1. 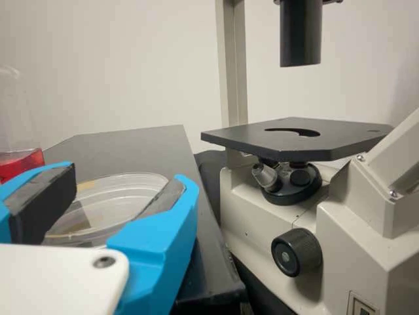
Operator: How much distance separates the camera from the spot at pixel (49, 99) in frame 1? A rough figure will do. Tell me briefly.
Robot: About 0.91 m.
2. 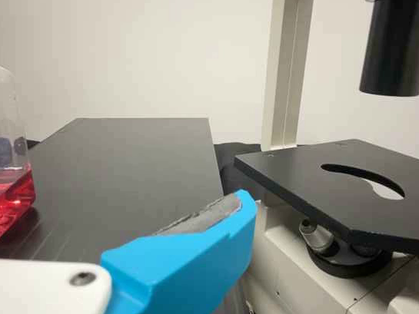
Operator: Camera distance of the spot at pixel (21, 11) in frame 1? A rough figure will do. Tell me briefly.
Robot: Around 0.85 m.
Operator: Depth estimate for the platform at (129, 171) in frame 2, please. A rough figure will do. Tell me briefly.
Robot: Estimated at 0.37 m.
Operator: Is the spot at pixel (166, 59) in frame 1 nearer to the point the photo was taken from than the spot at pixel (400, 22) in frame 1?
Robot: no
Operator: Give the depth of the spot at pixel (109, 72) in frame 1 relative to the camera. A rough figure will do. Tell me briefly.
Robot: Looks like 0.87 m.
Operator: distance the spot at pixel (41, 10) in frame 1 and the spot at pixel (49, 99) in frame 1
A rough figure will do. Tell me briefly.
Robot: Straight line: 0.26 m.
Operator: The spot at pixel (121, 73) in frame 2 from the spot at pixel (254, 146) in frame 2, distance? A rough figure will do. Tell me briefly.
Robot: Best guess: 0.45 m.
